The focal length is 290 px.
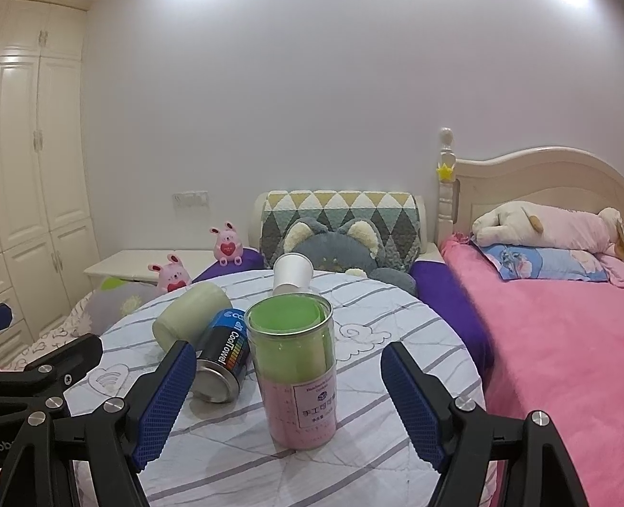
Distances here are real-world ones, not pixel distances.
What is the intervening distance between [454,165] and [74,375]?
4.408 ft

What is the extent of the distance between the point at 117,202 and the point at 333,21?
1.656m

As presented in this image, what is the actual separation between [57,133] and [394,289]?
2.183 m

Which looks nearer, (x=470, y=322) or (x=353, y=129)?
(x=470, y=322)

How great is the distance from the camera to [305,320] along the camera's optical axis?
0.241 meters

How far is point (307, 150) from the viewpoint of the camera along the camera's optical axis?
1.297m

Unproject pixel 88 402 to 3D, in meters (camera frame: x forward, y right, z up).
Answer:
(0.243, -0.266, -0.177)

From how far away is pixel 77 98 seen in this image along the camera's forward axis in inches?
54.56

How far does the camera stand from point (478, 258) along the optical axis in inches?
41.49

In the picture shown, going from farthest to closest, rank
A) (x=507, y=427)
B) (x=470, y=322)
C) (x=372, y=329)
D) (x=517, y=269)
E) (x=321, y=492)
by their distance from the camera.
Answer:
(x=517, y=269), (x=470, y=322), (x=372, y=329), (x=321, y=492), (x=507, y=427)

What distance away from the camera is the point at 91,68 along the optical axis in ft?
4.298

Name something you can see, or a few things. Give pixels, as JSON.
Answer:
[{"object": "clear canister", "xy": [295, 377]}]

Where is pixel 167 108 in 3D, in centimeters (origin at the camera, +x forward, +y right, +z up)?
(133.8, -77.2, 81.6)

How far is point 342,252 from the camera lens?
104.6 cm

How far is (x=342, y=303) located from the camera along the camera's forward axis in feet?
1.600

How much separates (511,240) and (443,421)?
1177mm

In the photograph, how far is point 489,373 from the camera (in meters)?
0.576

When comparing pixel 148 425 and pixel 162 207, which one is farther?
pixel 162 207
